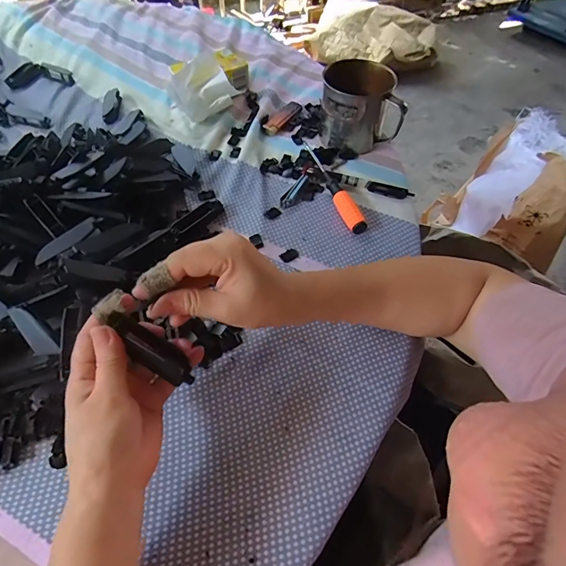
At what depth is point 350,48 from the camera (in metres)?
2.22

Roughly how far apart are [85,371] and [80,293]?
0.12 m

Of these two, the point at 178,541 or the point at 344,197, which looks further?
the point at 344,197

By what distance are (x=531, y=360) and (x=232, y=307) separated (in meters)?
0.23

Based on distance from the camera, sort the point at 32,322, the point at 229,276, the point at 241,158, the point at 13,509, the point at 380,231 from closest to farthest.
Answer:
1. the point at 229,276
2. the point at 13,509
3. the point at 32,322
4. the point at 380,231
5. the point at 241,158

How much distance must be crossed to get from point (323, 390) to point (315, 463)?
0.06m

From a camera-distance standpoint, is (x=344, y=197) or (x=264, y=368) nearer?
(x=264, y=368)

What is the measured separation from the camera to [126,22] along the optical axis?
2.510 feet

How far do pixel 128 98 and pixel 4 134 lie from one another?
0.18m

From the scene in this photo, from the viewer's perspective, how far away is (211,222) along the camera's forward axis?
1.524ft

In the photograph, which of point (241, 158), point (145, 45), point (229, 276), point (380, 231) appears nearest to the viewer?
point (229, 276)

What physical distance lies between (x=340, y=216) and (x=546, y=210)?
1.862 ft

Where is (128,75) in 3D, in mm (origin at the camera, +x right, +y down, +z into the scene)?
(-261, -352, 660)

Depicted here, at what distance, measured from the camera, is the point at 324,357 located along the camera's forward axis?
1.242ft

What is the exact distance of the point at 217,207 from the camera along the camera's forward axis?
473mm

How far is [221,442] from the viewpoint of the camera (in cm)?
33.7

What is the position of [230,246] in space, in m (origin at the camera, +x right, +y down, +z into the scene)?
(-0.037, -0.026, 0.274)

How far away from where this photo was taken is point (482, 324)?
1.103ft

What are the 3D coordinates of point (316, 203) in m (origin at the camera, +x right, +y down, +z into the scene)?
(0.042, -0.100, 0.493)

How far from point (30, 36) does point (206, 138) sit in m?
0.48

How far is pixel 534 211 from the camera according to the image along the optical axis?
32.45 inches

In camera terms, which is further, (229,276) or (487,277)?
(487,277)

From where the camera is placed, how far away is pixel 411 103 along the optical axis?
6.856ft
